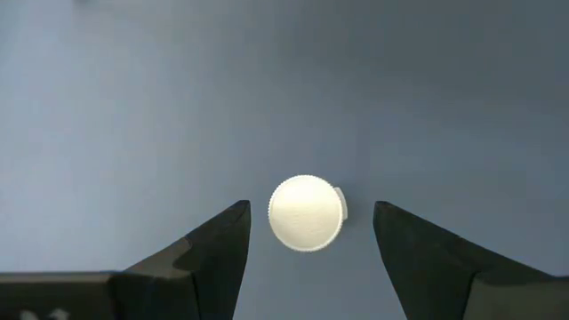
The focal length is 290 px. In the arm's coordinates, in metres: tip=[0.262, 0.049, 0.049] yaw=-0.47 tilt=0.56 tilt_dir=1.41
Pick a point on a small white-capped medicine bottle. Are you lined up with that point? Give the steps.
Small white-capped medicine bottle: at (307, 213)
Going straight down, the gripper lands at: (313, 212)
Offset right in the picture ~ 0.000 m
Offset up in the picture ~ -0.001 m
Picture right, in the arm's axes = (cos(yaw), sin(yaw)) = (cos(-0.47), sin(-0.47)) = (0.892, -0.453)
Picture up, in the arm's axes = (-sin(yaw), cos(yaw)) = (0.453, 0.892)
Move = offset right * picture right + offset up * picture up = 0.000 * (0.892, -0.453) + (-0.001) * (0.453, 0.892) = (0.000, -0.001) m
Goal = tip + move = (0.262, 0.049) + (0.000, -0.001) = (0.262, 0.048) m
Distance to move = sqrt(0.000**2 + (-0.001)**2) = 0.001 m
Lined up (within 0.02 m)? 0.001 < 0.02, so yes
